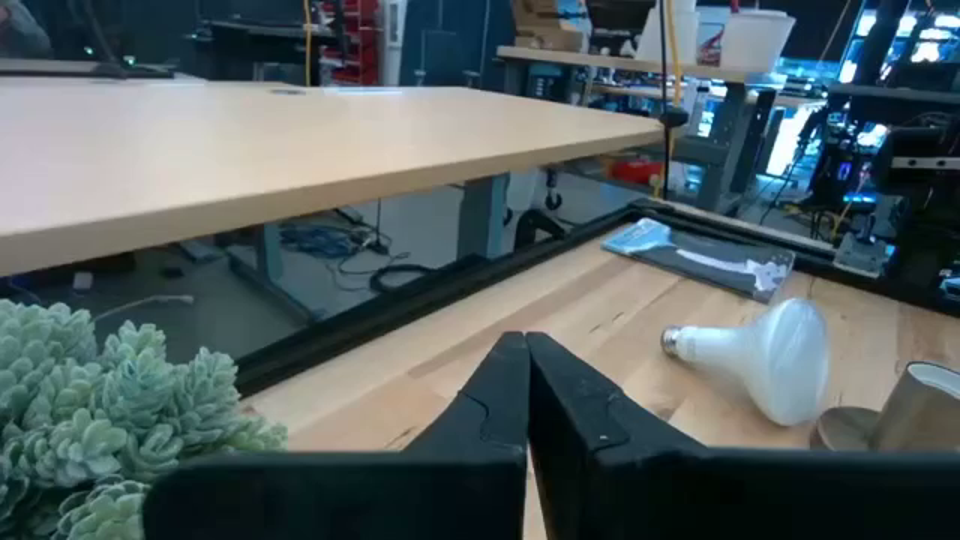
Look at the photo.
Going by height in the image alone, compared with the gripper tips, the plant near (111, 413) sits lower.
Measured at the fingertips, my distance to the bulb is 30.5 centimeters.
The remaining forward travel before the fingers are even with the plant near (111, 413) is 2.7 centimeters.
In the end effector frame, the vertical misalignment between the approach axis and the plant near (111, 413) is 3.5 centimeters down.
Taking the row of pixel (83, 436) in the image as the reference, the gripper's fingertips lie above it.
